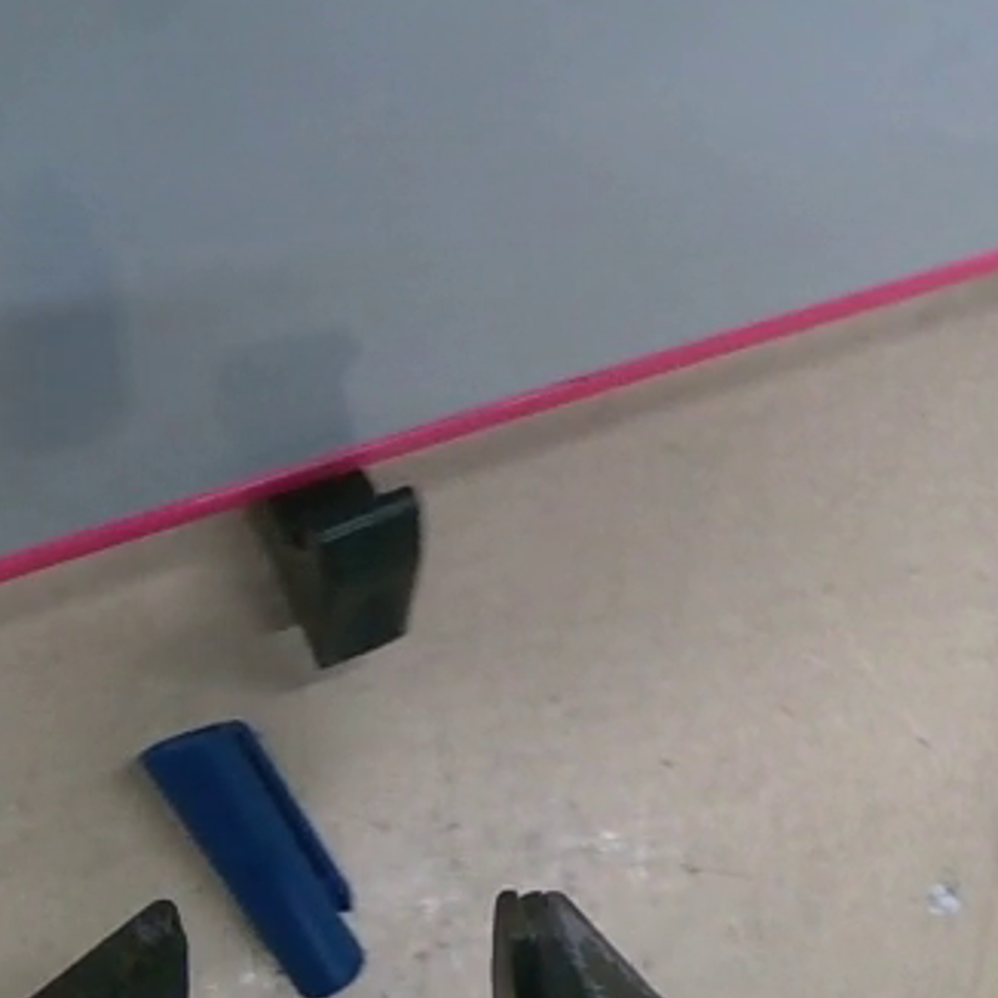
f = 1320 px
> For a two-finger grasp, how wide is the small dark blue cap, in mm? Answer in a sentence.
The width across the small dark blue cap works out to 14 mm.
> How much length does the small dark blue cap have, in mm? Answer in a sentence.
Based on the photo, the length of the small dark blue cap is estimated at 41 mm.
